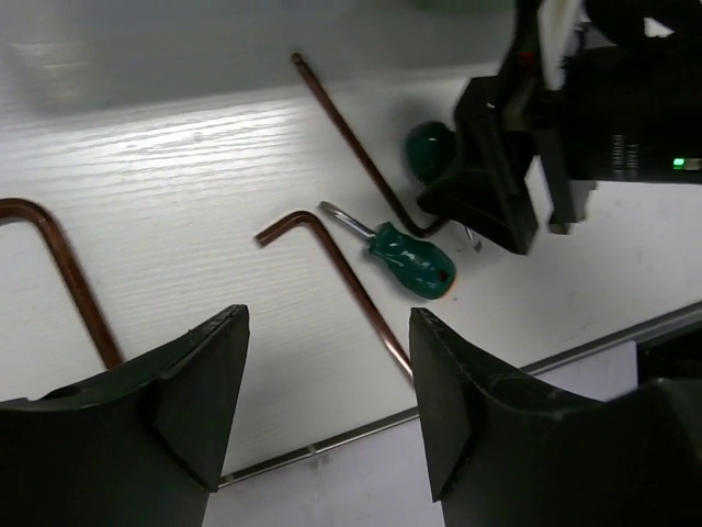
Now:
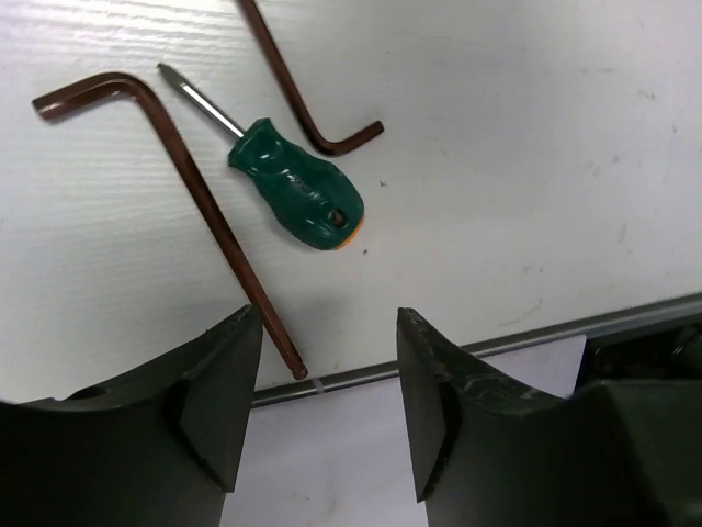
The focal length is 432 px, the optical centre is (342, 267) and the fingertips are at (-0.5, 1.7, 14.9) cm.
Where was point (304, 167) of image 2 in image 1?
[416, 247]
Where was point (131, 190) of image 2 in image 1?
[306, 280]
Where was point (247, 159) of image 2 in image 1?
[382, 248]
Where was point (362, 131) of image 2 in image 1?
[440, 218]
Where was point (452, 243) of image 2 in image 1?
[515, 283]
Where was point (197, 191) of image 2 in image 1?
[346, 274]
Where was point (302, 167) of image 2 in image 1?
[414, 248]
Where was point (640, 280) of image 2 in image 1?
[665, 291]
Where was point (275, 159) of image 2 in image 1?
[400, 246]
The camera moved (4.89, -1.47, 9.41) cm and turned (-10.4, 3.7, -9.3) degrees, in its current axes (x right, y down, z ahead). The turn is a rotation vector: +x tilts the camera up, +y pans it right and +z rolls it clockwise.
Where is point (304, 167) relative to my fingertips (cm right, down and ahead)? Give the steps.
Match in image 1: (416, 247)
Lens distortion: small
Corrected for the turn = (416, 247) rotated by (10.4, -3.7, 9.3) degrees = (398, 178)
Shift in x = 398 - 304 = 94 px
Pixels from centre = 398 - 342 = 56 px
Depth = (focal length * move right - pixels from centre * move ahead) / shift = (432 * 4.89 - 56 * 9.41) / 94 = (2112.48 - 526.96) / 94 = 1585.52 / 94 = 16.9 cm
Right of the camera = (x - centre x) * depth / focal length = (304 - 342) * 16.9 / 432 = -1.5 cm
Down from the camera = (y - centre y) * depth / focal length = (167 - 267) * 16.9 / 432 = -3.9 cm
Offset = (right, down, depth) - fingertips = (-1.5, -3.9, 16.9) - (-0.5, 1.7, 14.9) = (-1.0, -5.6, 2.0) cm
Between the fingers? no
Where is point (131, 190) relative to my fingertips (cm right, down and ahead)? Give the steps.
Match in image 1: (306, 280)
Lens distortion: small
Corrected for the turn = (306, 280) rotated by (10.4, -3.7, 9.3) degrees = (282, 193)
Shift in x = 282 - 131 = 151 px
Pixels from centre = 282 - 342 = -60 px
Depth = (focal length * move right - pixels from centre * move ahead) / shift = (432 * 4.89 - (-60) * 9.41) / 151 = (2112.48 - (-564.6)) / 151 = 2677.08 / 151 = 17.7 cm
Right of the camera ≈ -8.8 cm
Down from the camera ≈ -3.2 cm
Offset = (right, down, depth) - fingertips = (-8.8, -3.2, 17.7) - (-0.5, 1.7, 14.9) = (-8.3, -4.9, 2.8) cm
Between the fingers? no
